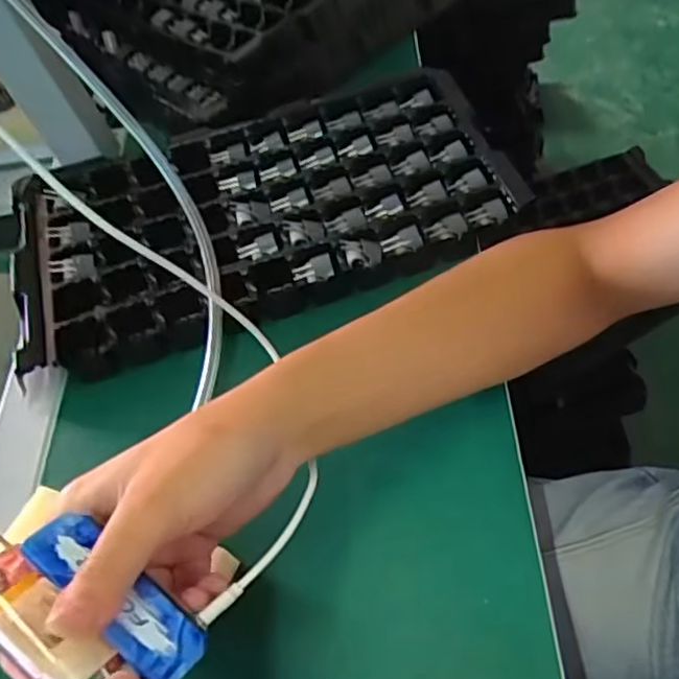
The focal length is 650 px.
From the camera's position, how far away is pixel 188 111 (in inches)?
23.65

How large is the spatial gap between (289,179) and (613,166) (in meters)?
0.425

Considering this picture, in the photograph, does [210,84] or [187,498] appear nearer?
[187,498]

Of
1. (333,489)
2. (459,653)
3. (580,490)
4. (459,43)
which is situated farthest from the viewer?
(459,43)

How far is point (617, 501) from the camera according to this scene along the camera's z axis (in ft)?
1.586

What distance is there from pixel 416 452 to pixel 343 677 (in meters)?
0.130

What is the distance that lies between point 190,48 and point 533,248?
40.8cm

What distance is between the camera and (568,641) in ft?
1.496

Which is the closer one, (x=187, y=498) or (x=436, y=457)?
(x=187, y=498)

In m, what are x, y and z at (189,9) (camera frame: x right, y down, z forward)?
(-0.132, -0.308, 0.669)

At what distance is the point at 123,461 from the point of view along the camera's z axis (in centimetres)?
30.1

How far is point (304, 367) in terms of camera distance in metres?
0.323

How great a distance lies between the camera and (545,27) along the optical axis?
0.870m

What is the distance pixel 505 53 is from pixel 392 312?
0.658 meters

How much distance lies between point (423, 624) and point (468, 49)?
0.732 meters

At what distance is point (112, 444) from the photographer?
468 mm

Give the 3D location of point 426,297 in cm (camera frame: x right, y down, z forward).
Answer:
(5.2, -2.3, 36.5)

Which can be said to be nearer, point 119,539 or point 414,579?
point 119,539

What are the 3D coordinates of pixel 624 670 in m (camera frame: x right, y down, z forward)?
(0.210, 0.245, 0.434)

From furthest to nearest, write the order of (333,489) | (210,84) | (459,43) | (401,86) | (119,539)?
(459,43), (210,84), (401,86), (333,489), (119,539)

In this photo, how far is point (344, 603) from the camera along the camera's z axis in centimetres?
35.1

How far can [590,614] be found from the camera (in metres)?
0.448

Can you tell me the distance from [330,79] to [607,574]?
51.1 cm
